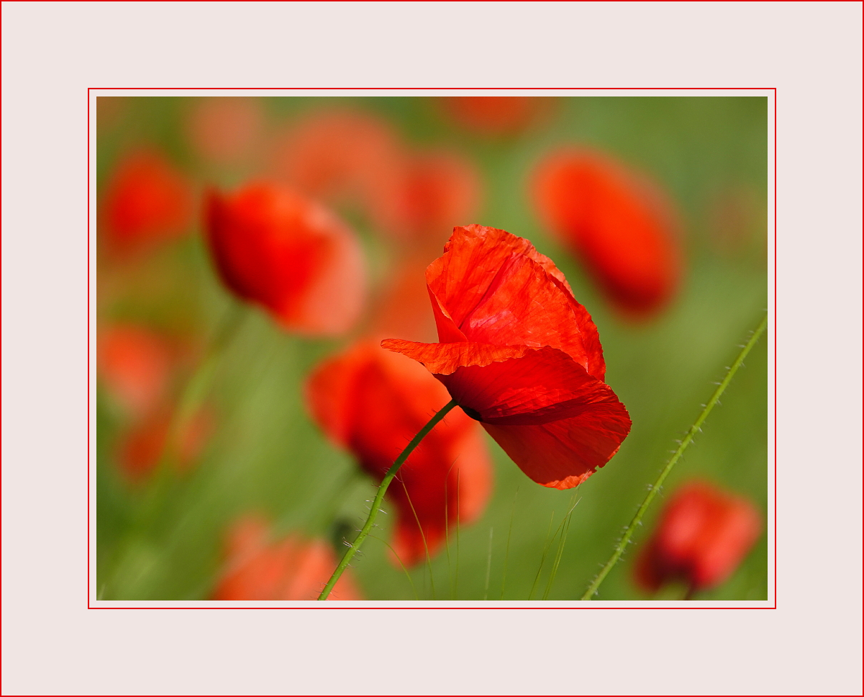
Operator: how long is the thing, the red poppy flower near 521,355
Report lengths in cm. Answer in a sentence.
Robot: I make the red poppy flower near 521,355 about 6.4 cm.
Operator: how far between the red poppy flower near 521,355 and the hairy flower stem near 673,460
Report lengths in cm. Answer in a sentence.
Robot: It comes to 5.3 cm.
